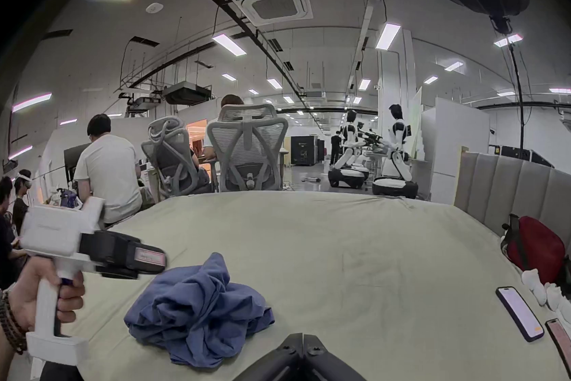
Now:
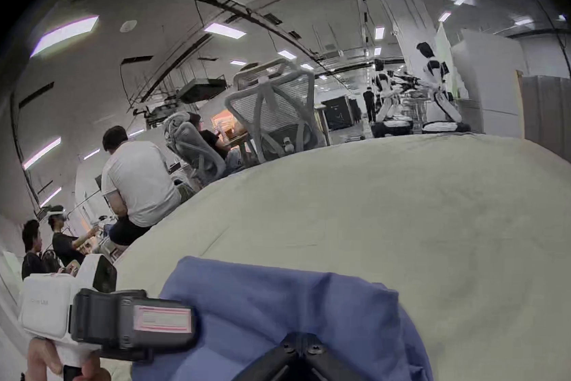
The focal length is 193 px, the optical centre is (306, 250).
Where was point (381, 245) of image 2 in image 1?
[286, 277]
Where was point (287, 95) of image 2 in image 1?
[261, 137]
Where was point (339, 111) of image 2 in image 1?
[305, 148]
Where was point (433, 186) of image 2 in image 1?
[338, 244]
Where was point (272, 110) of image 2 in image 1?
[245, 147]
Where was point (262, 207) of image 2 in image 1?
[218, 237]
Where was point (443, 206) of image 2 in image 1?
[336, 258]
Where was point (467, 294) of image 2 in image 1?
[324, 307]
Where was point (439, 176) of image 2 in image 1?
[347, 236]
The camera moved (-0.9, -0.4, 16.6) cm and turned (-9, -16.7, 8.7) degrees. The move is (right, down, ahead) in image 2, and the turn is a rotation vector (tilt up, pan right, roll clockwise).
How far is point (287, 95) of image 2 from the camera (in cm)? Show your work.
Match in image 1: (261, 137)
Lens distortion: too large to triangulate
Depth ≈ 81.0 cm
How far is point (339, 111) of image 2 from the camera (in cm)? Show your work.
Match in image 1: (305, 148)
Lens distortion: too large to triangulate
Depth ≈ 538.9 cm
